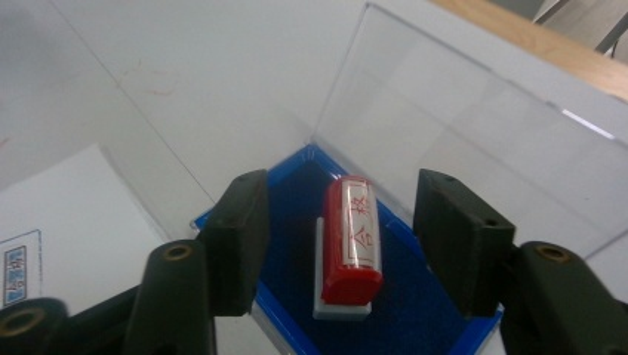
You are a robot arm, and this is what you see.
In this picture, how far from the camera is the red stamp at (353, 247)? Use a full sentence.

The red stamp at (353, 247) has a depth from the camera of 116 mm.

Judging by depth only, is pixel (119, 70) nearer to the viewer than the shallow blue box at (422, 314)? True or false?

False

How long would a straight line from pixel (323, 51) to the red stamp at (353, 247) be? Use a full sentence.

As the crow flies, pixel (323, 51) to the red stamp at (353, 247) is 211 mm.

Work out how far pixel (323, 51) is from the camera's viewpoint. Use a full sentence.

From where the picture was taken, pixel (323, 51) is about 279 mm away.

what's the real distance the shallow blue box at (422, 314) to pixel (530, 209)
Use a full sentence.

The straight-line distance between the shallow blue box at (422, 314) and pixel (530, 209) is 108 mm.

